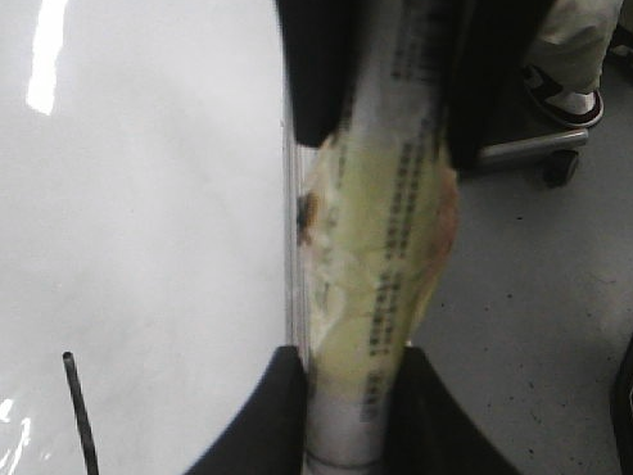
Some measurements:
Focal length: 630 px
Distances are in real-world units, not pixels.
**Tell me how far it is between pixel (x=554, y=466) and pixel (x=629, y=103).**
Roughly 64.8 centimeters

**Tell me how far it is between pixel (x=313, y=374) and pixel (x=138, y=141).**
Roughly 17.5 centimeters

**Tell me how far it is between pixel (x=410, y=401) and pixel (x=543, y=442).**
Roughly 99.0 centimeters

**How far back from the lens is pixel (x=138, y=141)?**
Roughly 25.3 centimeters

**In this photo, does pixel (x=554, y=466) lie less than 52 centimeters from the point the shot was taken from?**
Nope

